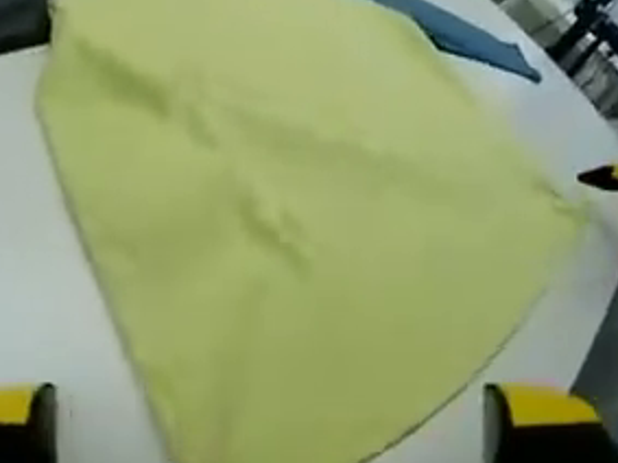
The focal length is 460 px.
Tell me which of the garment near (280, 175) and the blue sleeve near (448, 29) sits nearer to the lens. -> the garment
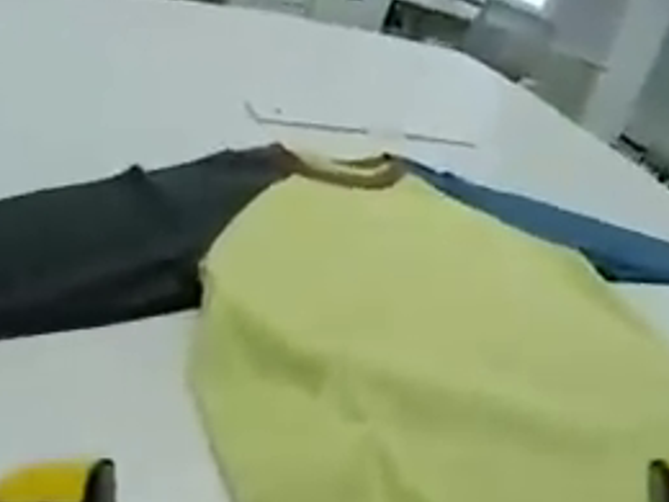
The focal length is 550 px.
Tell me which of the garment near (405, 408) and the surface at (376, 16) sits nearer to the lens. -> the garment near (405, 408)
